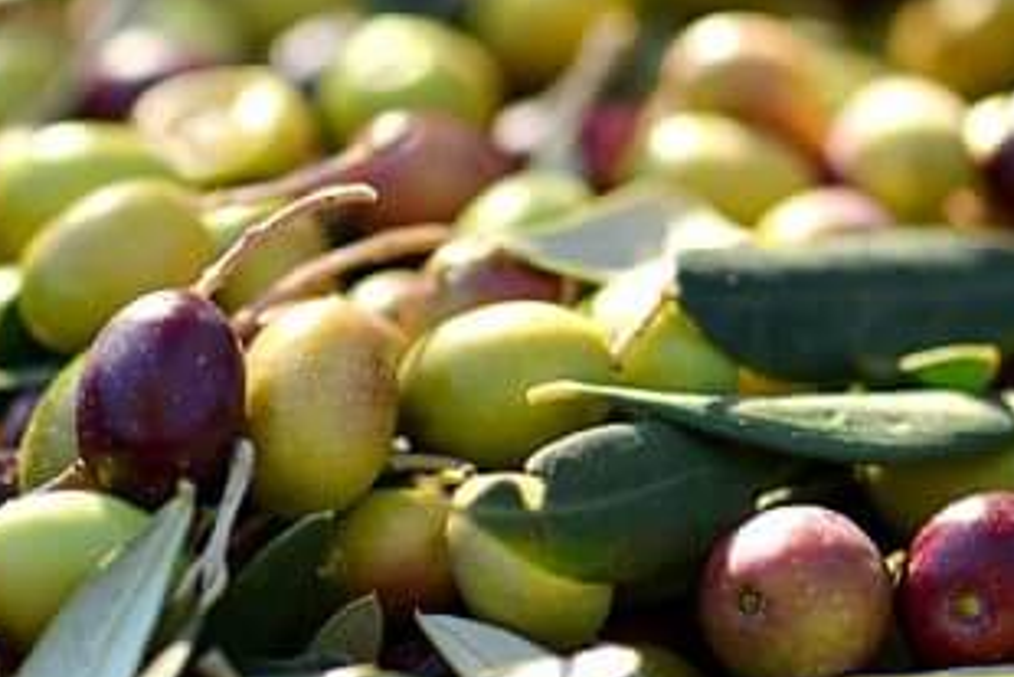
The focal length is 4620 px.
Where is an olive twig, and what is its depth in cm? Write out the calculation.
Pixel: (345, 263)
Edge pixels: (233, 318), (446, 224)
Span in pixels = √((446 − 233)² + (318 − 224)²) = 233 px
True span ≈ 2.1 cm
Distance = focal length × true span / span in pixels = 4620 × 2.1 / 233 = 41.6 cm
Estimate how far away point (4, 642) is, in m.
0.393
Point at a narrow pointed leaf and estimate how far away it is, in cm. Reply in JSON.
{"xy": [825, 420], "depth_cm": 40.6}
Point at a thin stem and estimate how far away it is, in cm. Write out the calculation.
Pixel: (273, 227)
Edge pixels: (191, 286), (358, 181)
Span in pixels = √((358 − 191)² + (286 − 181)²) = 197 px
True span ≈ 1.7 cm
Distance = focal length × true span / span in pixels = 4620 × 1.7 / 197 = 39.9 cm
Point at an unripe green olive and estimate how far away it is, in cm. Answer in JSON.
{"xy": [1002, 469], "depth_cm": 41.0}
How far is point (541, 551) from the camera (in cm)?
39.0
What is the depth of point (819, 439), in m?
0.402
